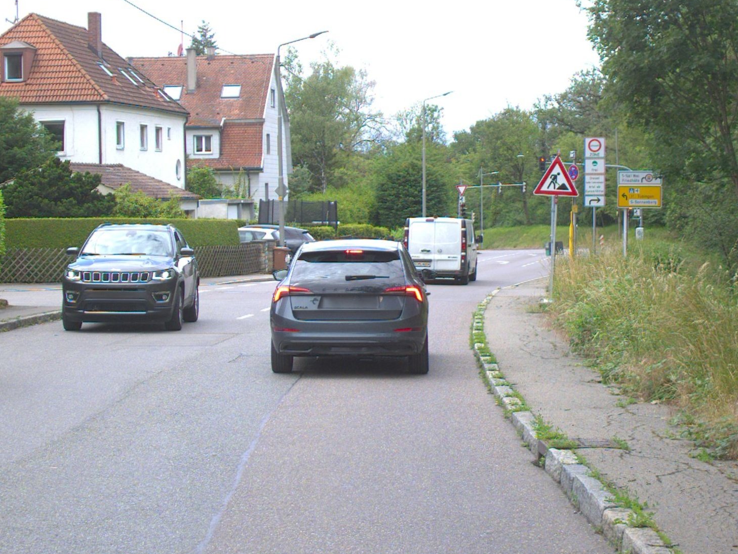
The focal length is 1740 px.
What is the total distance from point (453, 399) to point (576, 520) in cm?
680

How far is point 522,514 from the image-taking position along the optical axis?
9.96 metres

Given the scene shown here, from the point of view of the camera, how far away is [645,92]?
37796mm

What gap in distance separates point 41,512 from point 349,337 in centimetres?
837

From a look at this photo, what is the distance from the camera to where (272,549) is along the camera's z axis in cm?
872

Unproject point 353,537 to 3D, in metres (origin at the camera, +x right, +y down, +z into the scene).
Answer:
(-0.08, 1.35, 9.08)

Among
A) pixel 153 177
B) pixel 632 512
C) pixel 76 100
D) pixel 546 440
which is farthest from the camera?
pixel 76 100

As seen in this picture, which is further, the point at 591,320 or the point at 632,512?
the point at 591,320

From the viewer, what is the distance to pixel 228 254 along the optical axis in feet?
176

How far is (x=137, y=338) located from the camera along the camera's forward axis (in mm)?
24916

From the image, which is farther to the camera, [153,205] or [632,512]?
[153,205]

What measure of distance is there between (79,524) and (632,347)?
989cm

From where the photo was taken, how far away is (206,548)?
341 inches

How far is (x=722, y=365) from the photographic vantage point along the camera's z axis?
44.4 feet

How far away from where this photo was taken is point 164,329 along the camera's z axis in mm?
27672

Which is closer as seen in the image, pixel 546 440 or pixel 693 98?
pixel 546 440

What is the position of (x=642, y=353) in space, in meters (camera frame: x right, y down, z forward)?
(2.51, 0.70, 16.01)

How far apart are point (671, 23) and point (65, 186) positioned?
25.0 m

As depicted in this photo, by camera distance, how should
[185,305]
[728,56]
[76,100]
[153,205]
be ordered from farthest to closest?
[76,100], [153,205], [728,56], [185,305]

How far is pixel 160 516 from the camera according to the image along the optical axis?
957 cm

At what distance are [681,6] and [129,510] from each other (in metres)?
29.0

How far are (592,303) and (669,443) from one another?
497 inches

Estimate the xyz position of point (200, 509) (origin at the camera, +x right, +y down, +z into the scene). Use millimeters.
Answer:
(-962, 1320, 9900)
